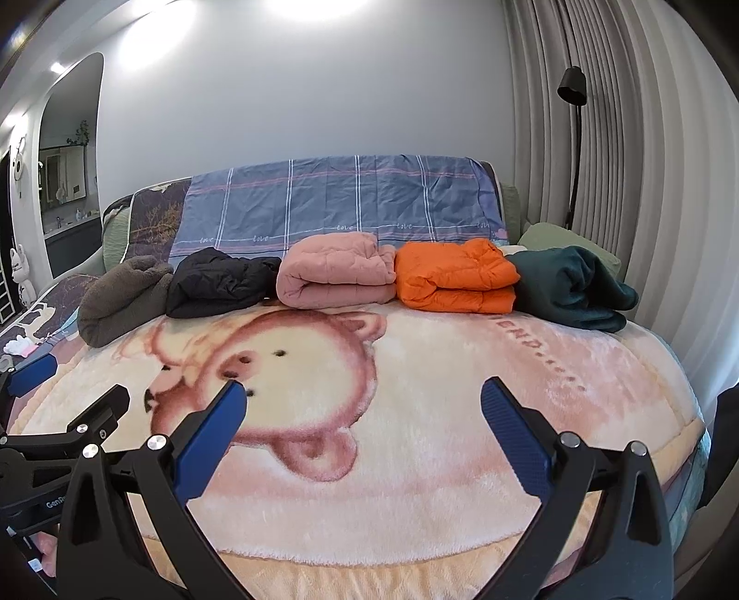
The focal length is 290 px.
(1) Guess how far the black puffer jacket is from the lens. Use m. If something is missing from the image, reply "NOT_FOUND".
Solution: About 0.456 m
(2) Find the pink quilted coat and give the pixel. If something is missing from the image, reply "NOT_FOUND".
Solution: (337, 270)
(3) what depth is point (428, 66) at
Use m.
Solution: About 1.123 m
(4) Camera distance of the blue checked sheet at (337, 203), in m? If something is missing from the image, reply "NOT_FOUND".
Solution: About 1.133 m
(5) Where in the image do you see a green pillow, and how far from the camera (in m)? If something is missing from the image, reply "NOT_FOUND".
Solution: (556, 235), 0.961 m
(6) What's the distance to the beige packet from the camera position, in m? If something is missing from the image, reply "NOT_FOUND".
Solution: NOT_FOUND
